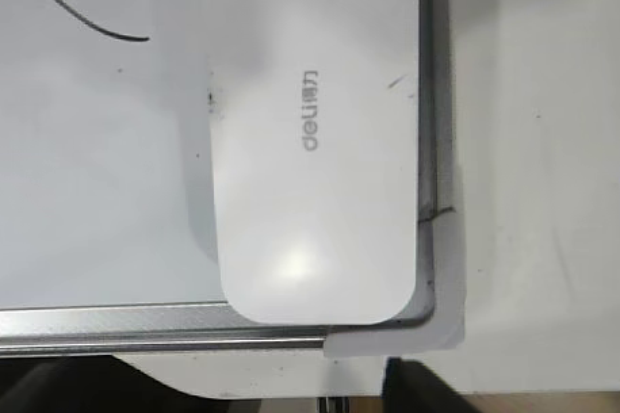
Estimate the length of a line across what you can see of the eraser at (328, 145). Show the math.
Physical size ≈ 6.1 cm
Endpoints: (211, 145), (417, 145)
Apparent size = 417 - 211 = 206 px
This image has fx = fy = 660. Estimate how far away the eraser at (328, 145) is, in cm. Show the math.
Depth = focal length × physical size / apparent size = 660 × 6.1 / 206 = 19.5 cm
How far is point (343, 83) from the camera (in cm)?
19.3
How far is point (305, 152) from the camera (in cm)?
19.8
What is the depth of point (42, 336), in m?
0.258
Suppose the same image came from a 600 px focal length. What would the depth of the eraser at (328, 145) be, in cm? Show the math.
Depth = focal length × physical size / apparent size = 600 × 6.1 / 206 = 17.8 cm
